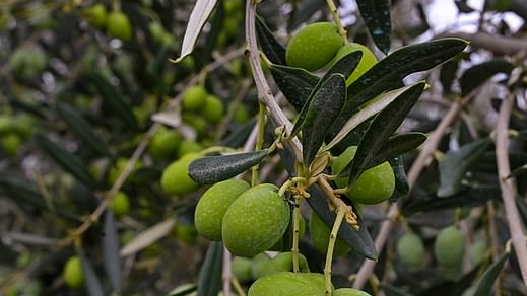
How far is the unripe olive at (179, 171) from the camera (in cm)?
41.8
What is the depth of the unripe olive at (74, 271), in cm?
62.3
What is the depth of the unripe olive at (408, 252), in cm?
54.2
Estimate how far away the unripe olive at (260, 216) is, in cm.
24.1
